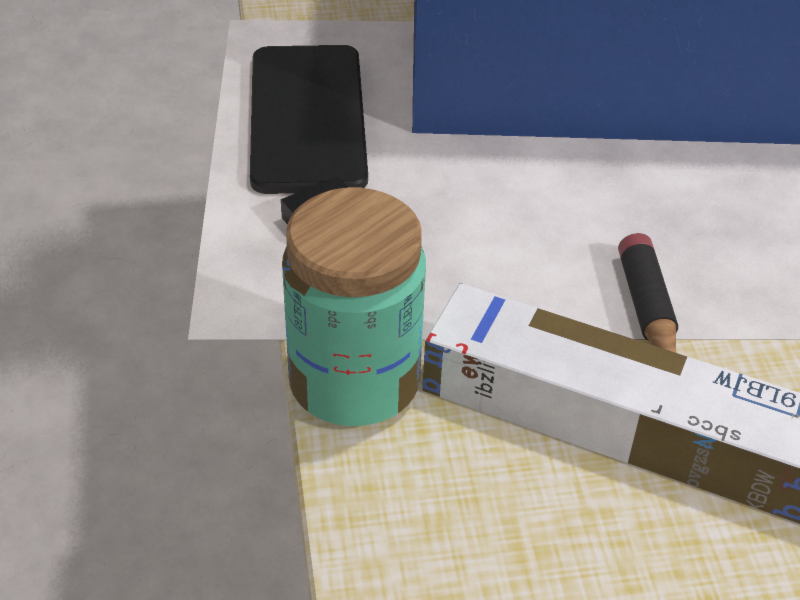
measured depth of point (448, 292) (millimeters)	669
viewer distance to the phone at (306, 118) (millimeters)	761
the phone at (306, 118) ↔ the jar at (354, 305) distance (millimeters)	251
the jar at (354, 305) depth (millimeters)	540
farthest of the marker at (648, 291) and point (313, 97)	point (313, 97)
